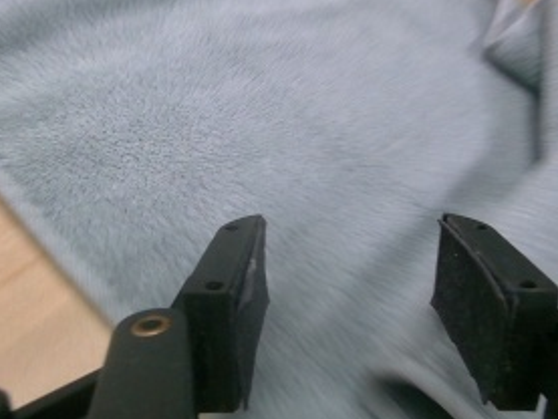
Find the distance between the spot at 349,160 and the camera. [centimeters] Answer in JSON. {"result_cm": 20.2}
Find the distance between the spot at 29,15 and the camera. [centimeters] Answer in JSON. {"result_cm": 21.0}
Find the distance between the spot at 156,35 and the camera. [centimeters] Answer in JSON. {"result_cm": 22.3}
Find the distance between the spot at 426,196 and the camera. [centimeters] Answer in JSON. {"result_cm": 19.8}
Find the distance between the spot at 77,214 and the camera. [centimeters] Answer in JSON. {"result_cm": 15.5}
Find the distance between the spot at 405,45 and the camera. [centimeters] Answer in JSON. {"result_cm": 27.5}
